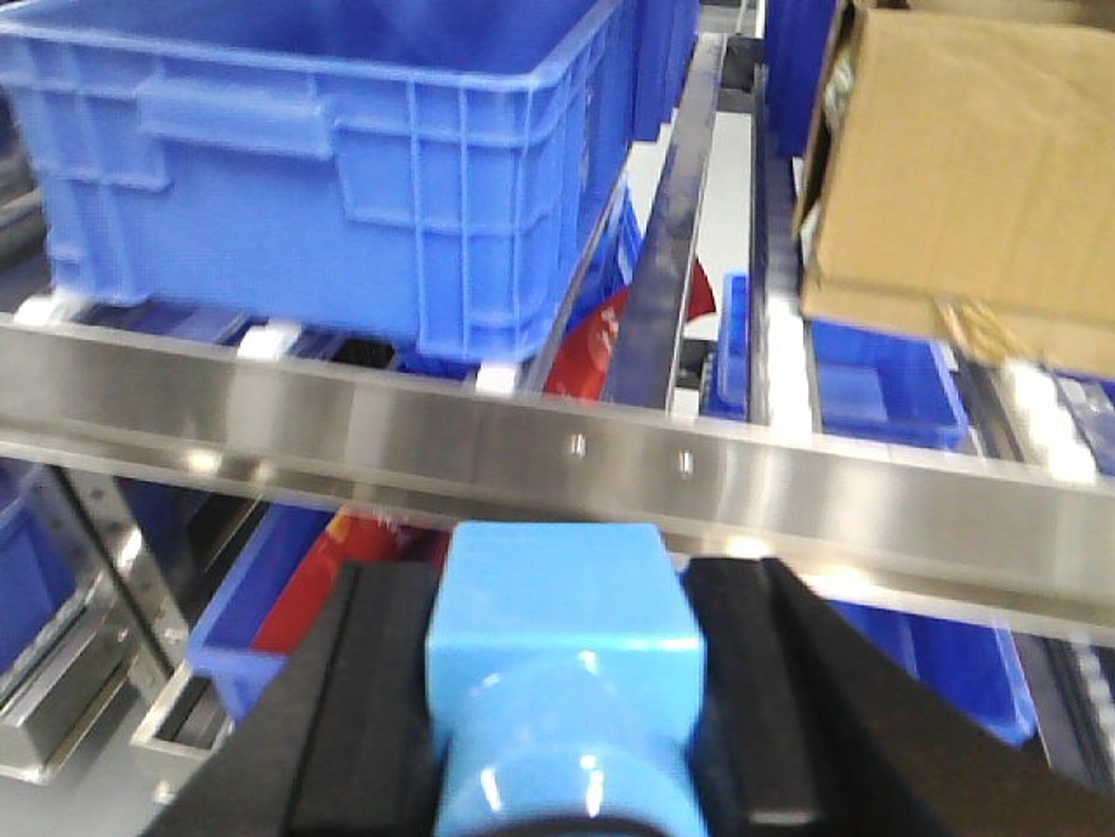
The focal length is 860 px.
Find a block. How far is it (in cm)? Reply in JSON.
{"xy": [563, 635], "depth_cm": 9.3}
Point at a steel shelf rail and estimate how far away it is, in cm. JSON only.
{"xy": [523, 436], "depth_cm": 47.8}
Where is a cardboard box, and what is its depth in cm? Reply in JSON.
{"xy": [976, 157], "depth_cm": 48.9}
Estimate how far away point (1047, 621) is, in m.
0.47
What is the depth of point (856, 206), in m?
0.52
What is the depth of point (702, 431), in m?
0.46
